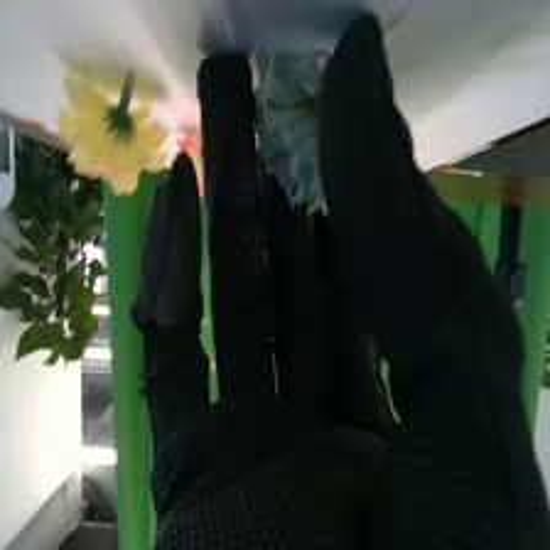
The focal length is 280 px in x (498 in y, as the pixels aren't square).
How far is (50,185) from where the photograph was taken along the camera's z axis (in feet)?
7.390

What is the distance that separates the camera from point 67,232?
2.373 meters

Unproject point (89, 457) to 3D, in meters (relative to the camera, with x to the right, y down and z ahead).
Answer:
(-2.323, 1.288, 3.397)

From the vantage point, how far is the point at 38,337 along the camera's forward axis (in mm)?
2339

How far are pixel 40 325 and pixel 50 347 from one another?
0.132 metres

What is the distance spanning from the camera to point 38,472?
8.895 feet

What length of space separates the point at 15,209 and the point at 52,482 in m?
1.697

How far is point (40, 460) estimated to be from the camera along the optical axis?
2725 millimetres

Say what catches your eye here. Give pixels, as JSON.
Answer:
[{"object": "yellow ruffled bloom", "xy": [114, 128]}, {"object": "small reddish-orange bloom", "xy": [190, 141]}]

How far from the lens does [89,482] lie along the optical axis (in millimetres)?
3400

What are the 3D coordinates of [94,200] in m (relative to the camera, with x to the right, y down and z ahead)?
(-1.635, -0.366, 2.459)

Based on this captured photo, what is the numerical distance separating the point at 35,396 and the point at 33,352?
44.7 centimetres

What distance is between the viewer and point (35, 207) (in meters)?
2.243

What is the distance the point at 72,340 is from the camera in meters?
2.512

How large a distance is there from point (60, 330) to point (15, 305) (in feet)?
1.021
